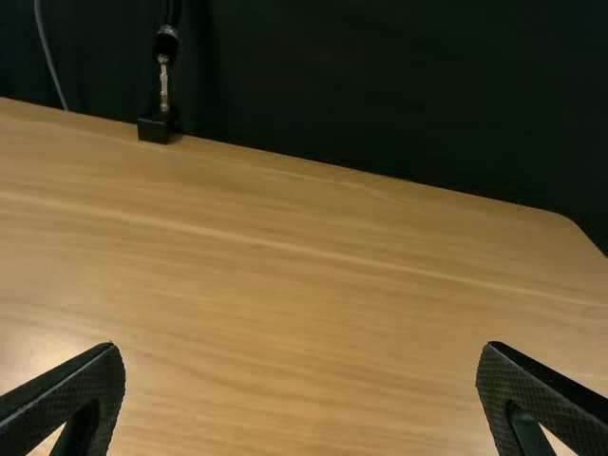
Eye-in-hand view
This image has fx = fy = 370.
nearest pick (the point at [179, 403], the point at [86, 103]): the point at [179, 403]
